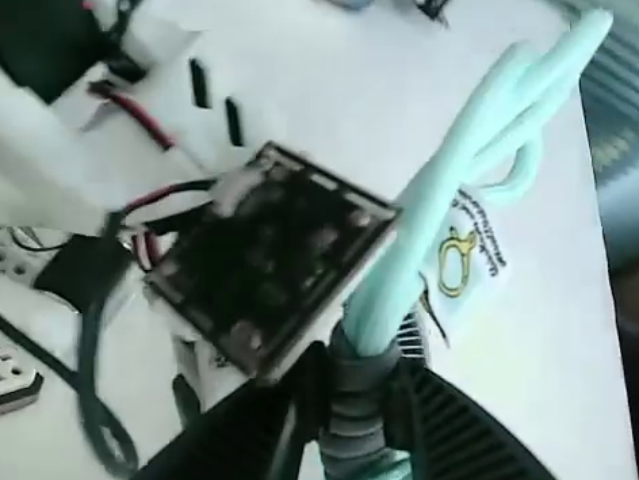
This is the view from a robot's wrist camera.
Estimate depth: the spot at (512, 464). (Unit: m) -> 0.09 metres
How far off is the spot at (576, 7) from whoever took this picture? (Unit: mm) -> 722 millimetres
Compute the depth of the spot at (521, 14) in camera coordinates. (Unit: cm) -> 66 centimetres
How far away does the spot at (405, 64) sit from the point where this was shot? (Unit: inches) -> 21 inches
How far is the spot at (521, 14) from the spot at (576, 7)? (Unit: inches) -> 4 inches
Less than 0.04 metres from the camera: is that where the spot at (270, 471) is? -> no
